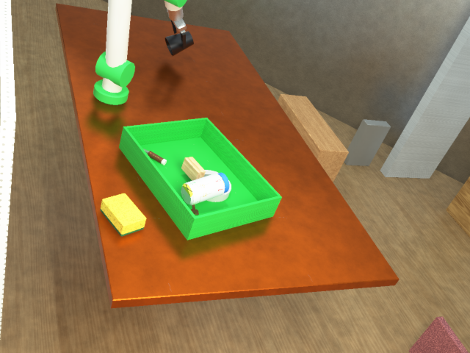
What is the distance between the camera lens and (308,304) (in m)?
2.491

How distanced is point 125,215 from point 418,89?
3028 mm

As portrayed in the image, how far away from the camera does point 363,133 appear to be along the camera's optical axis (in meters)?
3.469

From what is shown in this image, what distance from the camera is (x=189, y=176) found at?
59.50 inches

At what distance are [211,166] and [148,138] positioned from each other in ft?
0.683

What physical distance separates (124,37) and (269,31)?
2625 mm

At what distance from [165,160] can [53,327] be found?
90.2 cm

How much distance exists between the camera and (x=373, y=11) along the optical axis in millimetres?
3678

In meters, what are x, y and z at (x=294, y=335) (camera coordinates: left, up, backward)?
(-0.263, -0.698, -2.321)

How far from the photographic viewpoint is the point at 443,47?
11.768 ft

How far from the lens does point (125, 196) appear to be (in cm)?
135.2

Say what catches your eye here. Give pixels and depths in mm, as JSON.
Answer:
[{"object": "jar", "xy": [205, 188], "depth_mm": 1414}, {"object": "block", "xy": [192, 168], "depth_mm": 1494}]

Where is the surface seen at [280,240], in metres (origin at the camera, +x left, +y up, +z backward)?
(-0.125, -0.176, -1.461)

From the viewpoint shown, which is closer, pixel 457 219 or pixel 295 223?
pixel 295 223

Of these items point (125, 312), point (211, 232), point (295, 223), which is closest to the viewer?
point (211, 232)

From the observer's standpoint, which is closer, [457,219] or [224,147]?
[224,147]

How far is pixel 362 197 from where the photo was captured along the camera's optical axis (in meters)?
3.367

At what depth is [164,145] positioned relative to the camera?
1646mm
